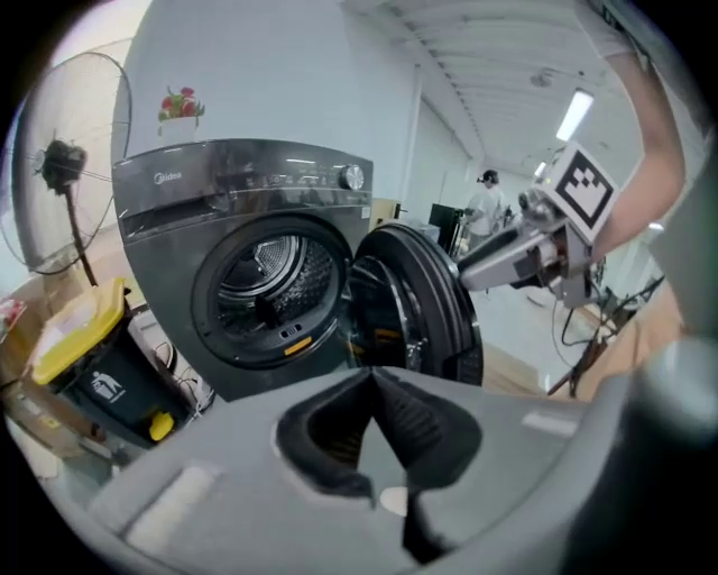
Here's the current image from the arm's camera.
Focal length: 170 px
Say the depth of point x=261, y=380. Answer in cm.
45.6 centimeters from the camera.
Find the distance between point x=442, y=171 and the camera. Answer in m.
Roughly 2.497 meters.
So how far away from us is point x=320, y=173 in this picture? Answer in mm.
325 millimeters or so.
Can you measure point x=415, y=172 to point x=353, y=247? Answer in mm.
Roughly 2104 millimeters in a straight line.
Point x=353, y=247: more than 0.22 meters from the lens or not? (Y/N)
Y.
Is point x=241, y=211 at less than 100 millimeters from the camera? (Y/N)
N.
